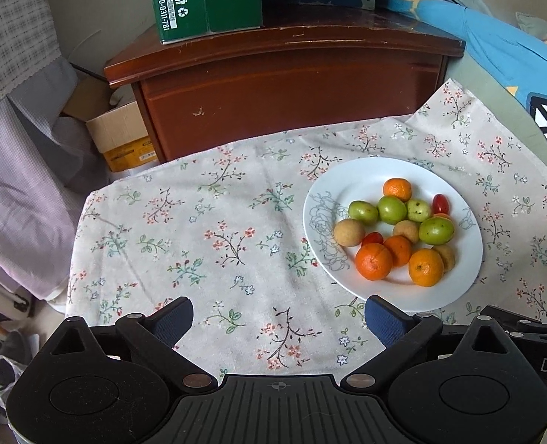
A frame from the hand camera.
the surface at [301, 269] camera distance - 261 millimeters
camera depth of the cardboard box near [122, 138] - 435 millimeters
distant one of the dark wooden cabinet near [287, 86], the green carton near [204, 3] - The dark wooden cabinet
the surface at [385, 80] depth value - 341 millimeters
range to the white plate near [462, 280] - 221 millimeters
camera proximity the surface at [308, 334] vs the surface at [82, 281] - The surface at [308, 334]
